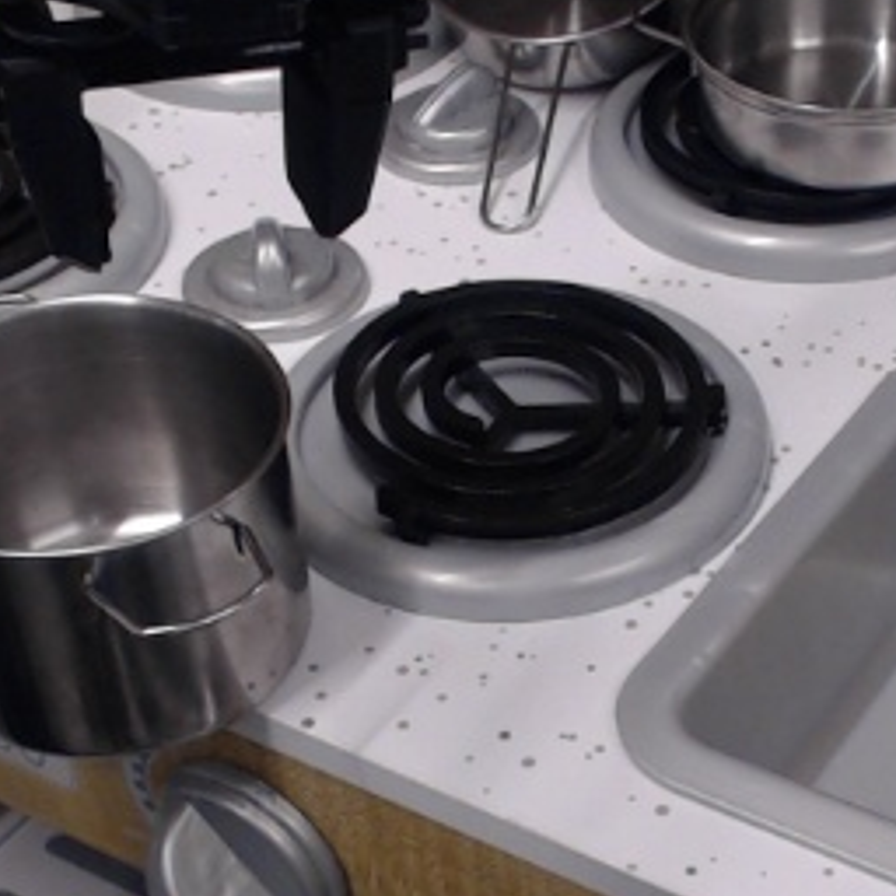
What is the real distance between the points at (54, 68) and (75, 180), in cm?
2.5
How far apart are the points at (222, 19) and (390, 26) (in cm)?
4.9
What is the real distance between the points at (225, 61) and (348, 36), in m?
0.026
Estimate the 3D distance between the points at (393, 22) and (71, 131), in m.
0.071
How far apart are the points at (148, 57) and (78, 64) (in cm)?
1.4
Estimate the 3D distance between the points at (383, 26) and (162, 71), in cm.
4.6
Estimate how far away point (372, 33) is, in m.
0.435
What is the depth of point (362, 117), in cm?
44.8
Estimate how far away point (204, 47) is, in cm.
43.2
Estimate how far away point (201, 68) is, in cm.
43.5
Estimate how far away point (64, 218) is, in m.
0.436
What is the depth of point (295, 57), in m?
0.442
